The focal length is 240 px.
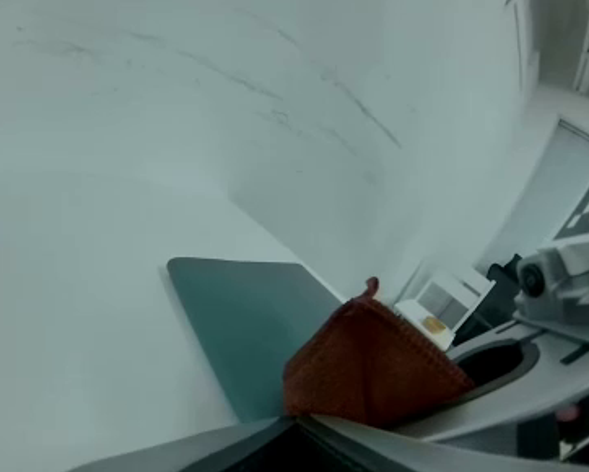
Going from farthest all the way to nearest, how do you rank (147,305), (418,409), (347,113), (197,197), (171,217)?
(347,113) → (197,197) → (171,217) → (147,305) → (418,409)

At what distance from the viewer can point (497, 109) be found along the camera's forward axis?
113.5cm

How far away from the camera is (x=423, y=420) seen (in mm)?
70

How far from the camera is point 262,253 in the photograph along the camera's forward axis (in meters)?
0.308

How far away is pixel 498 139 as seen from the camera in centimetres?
135.7

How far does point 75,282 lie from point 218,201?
313 millimetres

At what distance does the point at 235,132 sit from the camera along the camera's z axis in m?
0.437

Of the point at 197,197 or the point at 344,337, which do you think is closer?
the point at 344,337

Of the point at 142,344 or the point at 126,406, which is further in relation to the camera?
the point at 142,344

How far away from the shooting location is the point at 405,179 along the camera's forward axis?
0.896 m

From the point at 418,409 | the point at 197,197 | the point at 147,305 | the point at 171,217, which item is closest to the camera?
the point at 418,409

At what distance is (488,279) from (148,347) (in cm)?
205.5

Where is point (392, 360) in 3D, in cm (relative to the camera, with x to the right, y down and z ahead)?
(4.1, 5.0, 8.7)

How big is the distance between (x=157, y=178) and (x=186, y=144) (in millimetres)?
72

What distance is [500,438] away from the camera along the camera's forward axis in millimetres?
48

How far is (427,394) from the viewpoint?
0.078m

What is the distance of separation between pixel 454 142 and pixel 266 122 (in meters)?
0.958

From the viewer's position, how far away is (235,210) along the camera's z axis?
0.422 meters

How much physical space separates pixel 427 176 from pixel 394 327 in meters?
1.084

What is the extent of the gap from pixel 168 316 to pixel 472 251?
231.4 centimetres

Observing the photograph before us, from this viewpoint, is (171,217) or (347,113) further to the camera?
(347,113)

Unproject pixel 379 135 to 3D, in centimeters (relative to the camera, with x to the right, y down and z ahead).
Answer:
(23.9, -29.5, 68.8)

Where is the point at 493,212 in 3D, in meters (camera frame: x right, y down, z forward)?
(1.638, -0.275, 1.735)
